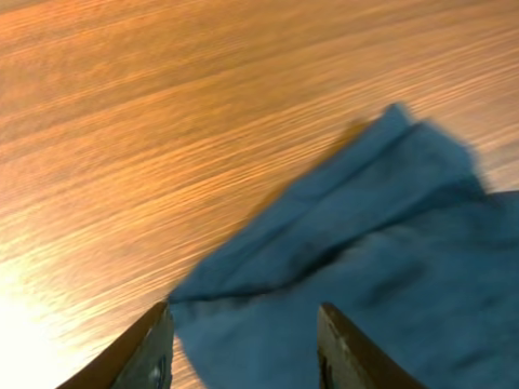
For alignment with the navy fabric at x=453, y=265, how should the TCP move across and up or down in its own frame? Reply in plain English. The sideways and vertical offset from the gripper's axis to the navy fabric at x=453, y=265 is 12.5 centimeters to the right and 5.9 centimeters down.
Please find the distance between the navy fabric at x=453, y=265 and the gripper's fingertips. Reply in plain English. The distance from the fingertips to the navy fabric at x=453, y=265 is 17.1 centimeters.
